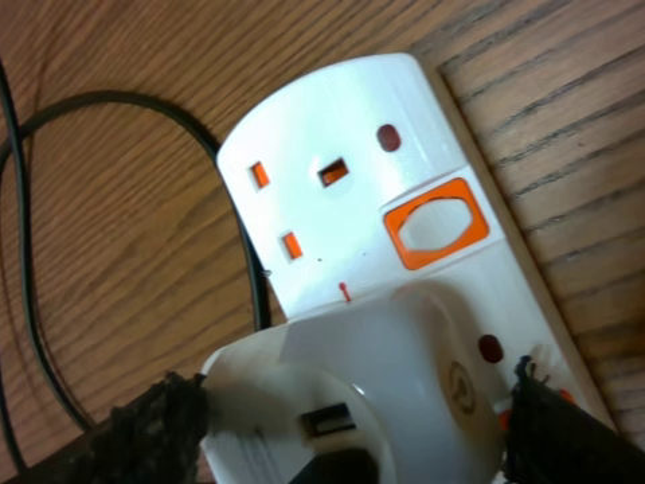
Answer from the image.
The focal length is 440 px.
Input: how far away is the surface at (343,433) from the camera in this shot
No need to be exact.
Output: Close to 8 cm.
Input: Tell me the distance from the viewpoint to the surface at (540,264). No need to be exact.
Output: It's 11 cm away.
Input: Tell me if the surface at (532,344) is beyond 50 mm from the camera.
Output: yes
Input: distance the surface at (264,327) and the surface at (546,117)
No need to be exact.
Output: Around 12 cm.
